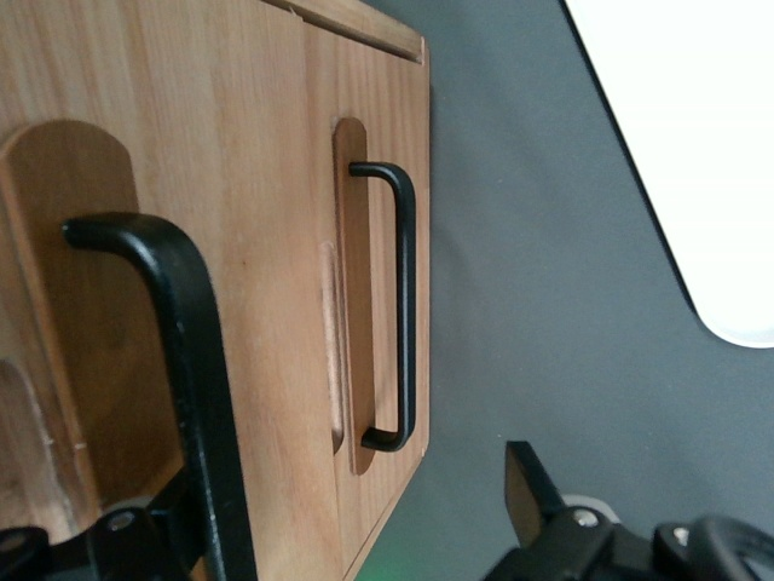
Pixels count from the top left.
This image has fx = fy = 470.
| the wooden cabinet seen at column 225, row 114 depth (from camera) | 159 mm. |
